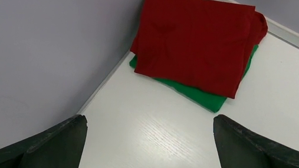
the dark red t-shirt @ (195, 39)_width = 23 cm
